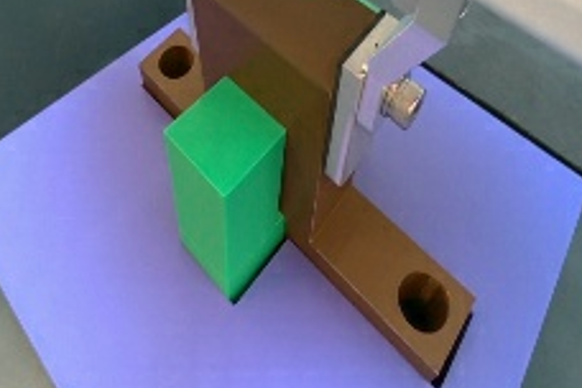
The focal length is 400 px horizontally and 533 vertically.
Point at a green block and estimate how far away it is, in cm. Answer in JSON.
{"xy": [231, 177], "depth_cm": 12.9}
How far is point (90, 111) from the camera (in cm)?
21.2
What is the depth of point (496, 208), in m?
0.20
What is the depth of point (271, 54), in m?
0.12
